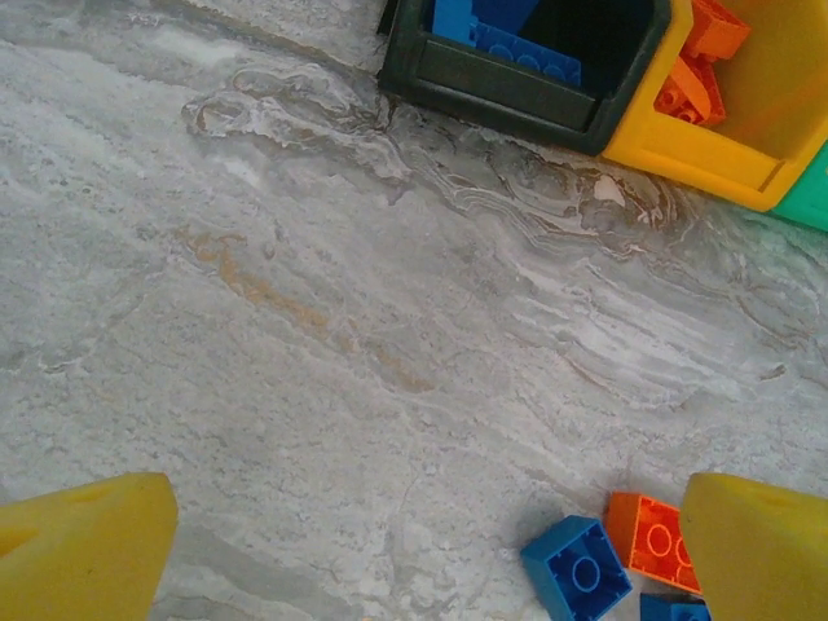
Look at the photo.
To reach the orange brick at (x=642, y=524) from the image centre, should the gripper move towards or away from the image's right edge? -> towards
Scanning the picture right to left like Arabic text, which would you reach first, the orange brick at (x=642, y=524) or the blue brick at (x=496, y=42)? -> the orange brick
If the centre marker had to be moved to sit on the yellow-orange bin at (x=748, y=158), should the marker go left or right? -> right
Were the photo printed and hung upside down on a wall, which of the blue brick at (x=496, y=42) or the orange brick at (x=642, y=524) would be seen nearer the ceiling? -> the orange brick
